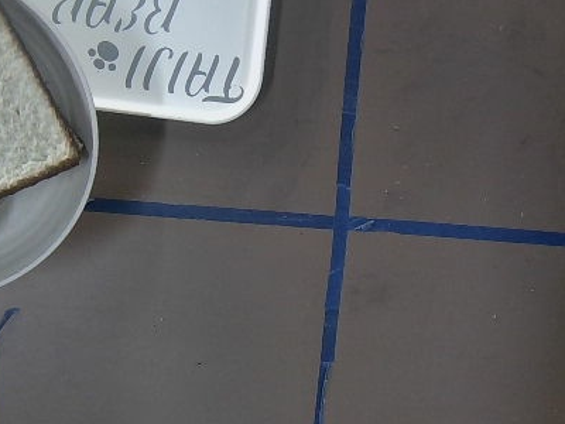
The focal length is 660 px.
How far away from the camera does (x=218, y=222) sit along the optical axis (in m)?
0.464

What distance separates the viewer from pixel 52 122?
0.388m

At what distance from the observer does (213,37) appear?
1.496ft

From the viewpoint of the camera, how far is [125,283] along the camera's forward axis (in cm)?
46.4

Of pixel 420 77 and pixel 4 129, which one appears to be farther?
pixel 420 77

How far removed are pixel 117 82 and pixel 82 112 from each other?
61 millimetres

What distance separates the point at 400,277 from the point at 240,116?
16.1 cm

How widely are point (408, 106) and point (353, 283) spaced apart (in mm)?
130

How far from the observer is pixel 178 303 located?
467 mm

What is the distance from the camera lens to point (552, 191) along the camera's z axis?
1.544 feet

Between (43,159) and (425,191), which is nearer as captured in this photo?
(43,159)

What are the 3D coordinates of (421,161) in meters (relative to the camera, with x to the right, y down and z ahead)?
(0.098, -0.035, 0.467)

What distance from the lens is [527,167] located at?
46.9cm

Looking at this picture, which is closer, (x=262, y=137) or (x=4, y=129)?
(x=4, y=129)

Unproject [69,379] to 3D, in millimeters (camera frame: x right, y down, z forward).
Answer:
(-153, 121, 466)

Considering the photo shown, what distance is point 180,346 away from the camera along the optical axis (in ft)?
1.536

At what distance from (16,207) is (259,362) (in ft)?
0.648

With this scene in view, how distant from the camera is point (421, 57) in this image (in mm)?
462

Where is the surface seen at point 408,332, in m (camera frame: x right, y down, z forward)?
(0.092, 0.088, 0.474)

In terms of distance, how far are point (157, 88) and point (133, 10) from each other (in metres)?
0.053

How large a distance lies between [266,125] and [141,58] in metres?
0.095
